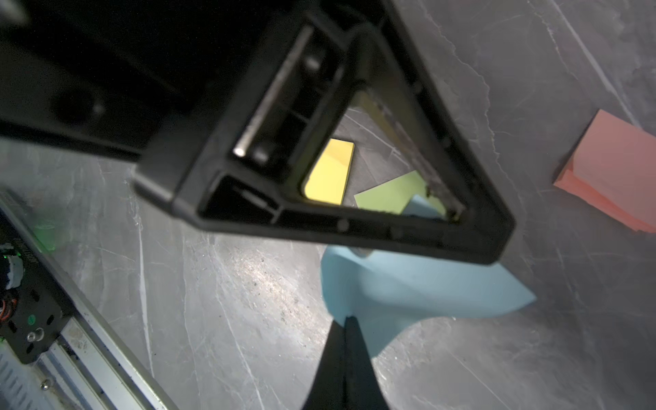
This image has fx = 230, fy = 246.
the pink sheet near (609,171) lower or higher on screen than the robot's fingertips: higher
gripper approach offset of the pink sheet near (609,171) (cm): 11.8
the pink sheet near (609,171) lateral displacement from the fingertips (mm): right: 222
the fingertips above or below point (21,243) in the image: below
